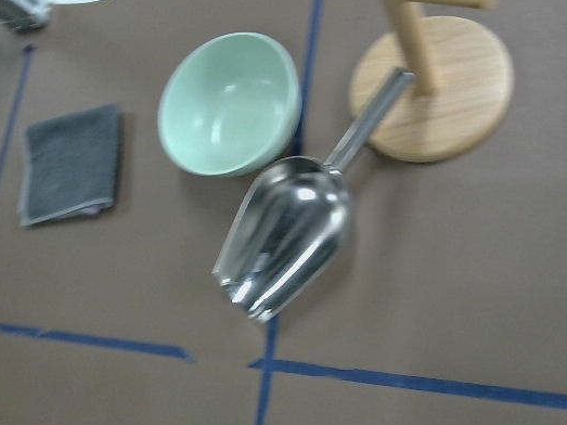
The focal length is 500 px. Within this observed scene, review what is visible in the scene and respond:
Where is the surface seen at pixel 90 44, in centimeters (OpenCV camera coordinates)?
(-23.2, -20.2, 61.3)

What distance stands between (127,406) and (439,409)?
0.283 m

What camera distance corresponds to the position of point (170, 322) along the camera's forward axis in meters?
0.476

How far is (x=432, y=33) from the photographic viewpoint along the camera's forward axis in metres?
0.418

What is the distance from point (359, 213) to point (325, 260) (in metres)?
0.052

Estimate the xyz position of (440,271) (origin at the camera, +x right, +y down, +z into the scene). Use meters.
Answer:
(0.122, 0.046, 0.384)

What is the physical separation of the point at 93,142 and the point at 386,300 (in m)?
0.357

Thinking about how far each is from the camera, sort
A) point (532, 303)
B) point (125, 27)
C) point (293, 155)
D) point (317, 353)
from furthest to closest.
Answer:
point (125, 27), point (293, 155), point (317, 353), point (532, 303)

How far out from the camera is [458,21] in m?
0.411

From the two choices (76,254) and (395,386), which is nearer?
(395,386)

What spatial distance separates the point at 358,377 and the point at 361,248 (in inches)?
4.02

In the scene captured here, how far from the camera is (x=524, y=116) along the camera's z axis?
0.384m

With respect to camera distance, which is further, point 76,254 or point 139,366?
point 76,254

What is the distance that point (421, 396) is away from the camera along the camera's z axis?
1.219 ft

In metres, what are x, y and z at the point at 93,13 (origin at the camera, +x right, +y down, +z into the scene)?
(-0.233, -0.245, 0.625)

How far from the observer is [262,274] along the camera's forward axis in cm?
40.8

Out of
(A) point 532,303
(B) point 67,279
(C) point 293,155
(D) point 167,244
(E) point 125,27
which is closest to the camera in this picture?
(A) point 532,303

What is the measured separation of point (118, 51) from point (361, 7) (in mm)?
292

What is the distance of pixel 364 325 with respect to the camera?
1.312ft

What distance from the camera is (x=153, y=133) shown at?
0.537 meters

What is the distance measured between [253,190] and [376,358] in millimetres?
169

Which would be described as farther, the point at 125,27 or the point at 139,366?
the point at 125,27

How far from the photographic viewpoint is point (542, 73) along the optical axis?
1.263 feet
